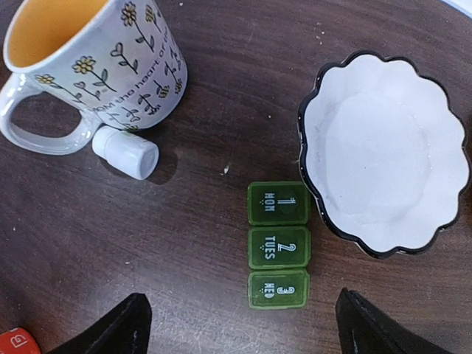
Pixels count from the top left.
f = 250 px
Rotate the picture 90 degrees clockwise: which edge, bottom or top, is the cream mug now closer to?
Top
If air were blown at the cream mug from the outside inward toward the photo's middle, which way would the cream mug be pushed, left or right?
Right
